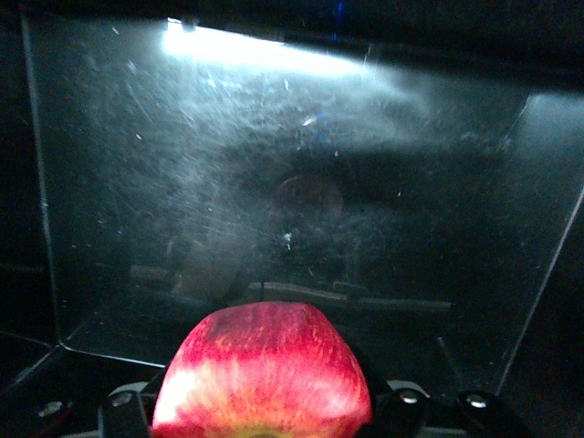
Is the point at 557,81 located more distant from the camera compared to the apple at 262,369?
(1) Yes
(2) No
1
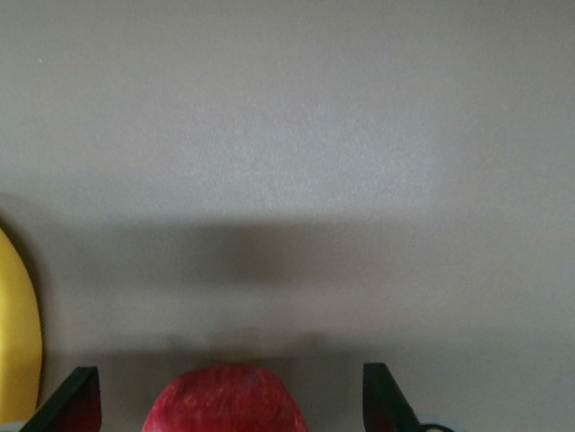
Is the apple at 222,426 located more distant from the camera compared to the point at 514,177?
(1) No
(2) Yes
1
